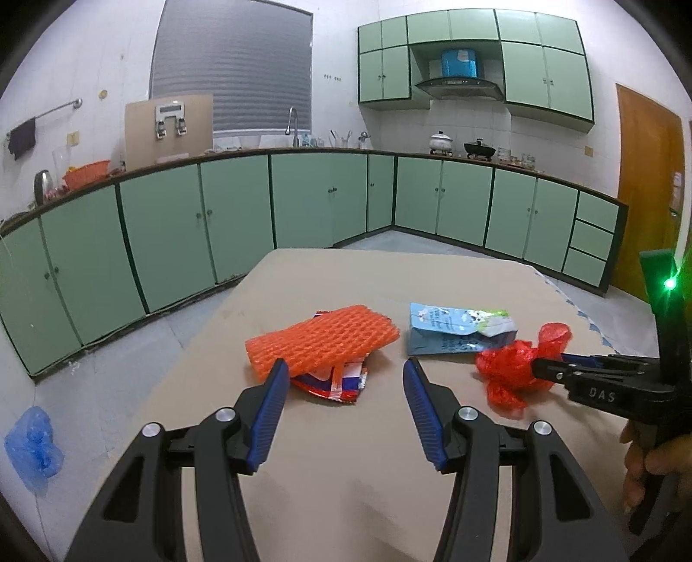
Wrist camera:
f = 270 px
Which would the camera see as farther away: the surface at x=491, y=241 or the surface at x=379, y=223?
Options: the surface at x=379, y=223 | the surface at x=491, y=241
the surface at x=379, y=223
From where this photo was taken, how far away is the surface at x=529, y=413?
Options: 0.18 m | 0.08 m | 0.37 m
0.18 m
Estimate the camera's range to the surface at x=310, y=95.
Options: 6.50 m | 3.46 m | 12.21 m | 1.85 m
1.85 m
